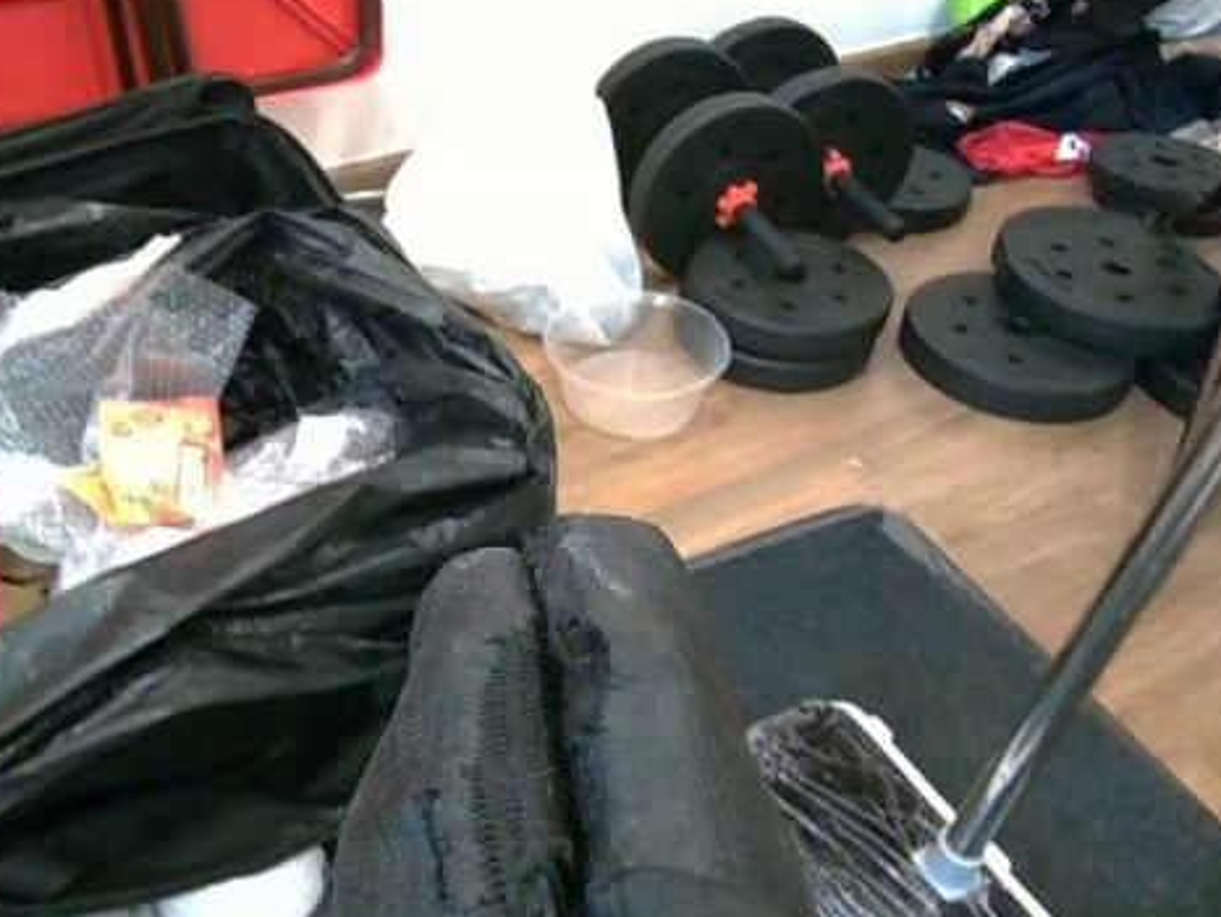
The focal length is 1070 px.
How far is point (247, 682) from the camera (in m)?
0.48
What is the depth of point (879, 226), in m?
1.05
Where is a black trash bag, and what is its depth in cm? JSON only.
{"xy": [158, 734], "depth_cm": 44.6}
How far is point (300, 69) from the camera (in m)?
1.04
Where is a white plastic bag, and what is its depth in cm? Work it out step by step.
Position in the image: (507, 218)
Edges: (481, 104), (532, 331)
Size in the image = sqrt((532 - 481)**2 + (331 - 104)**2) = 233 px
Real size ~ 22.4 cm
Depth = focal length * real size / size in the image = 1070 * 22.4 / 233 = 102.9 cm
